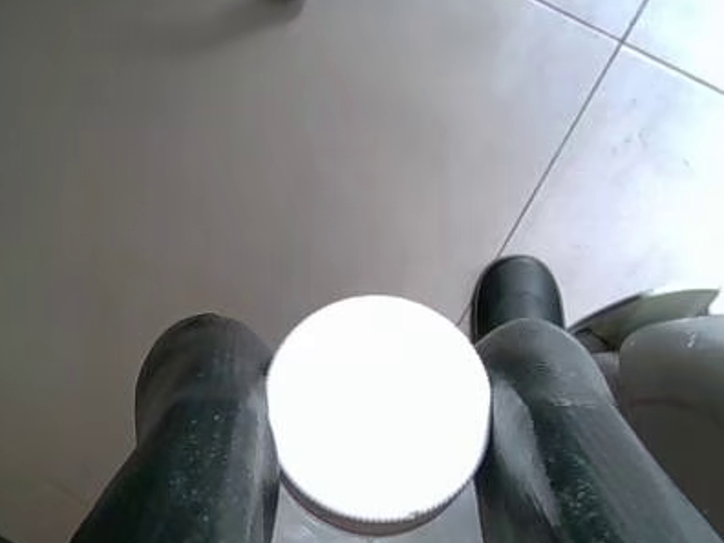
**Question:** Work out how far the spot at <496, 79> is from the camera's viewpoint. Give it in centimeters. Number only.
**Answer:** 63.1

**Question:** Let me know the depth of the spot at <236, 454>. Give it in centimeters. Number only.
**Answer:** 6.7

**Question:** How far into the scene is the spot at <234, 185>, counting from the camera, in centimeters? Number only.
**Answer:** 66.2

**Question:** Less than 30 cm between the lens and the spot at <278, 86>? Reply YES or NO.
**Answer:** NO

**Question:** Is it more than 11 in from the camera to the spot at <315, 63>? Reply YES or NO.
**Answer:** YES

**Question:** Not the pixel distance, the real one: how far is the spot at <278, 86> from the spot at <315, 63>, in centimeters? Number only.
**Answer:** 3.7

